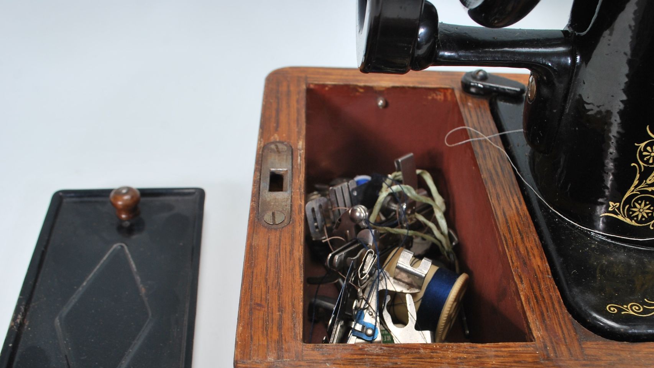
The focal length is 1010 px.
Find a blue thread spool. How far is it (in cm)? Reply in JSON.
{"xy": [431, 297], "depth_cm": 39.4}
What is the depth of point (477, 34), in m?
0.364
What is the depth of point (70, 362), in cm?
43.9
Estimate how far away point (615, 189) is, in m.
0.369
